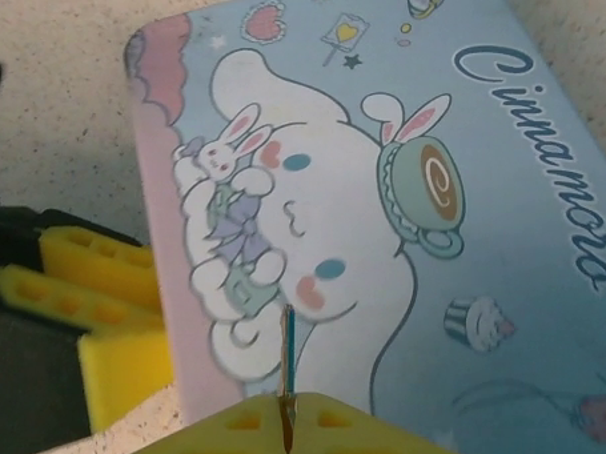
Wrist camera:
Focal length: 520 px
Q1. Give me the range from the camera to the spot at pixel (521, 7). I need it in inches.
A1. Approximately 9.9 in

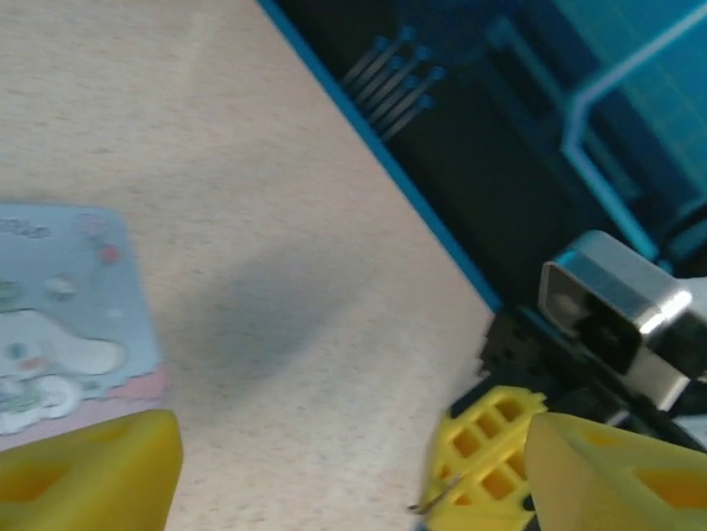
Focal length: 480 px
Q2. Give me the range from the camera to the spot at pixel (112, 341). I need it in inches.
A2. Approximately 9.9 in

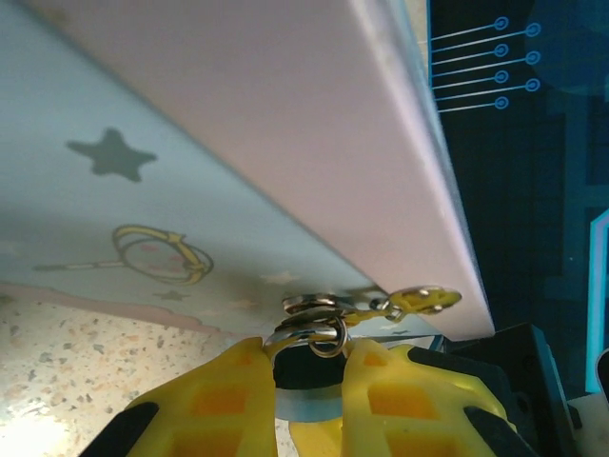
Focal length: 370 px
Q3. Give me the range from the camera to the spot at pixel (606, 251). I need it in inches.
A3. Approximately 19.7 in

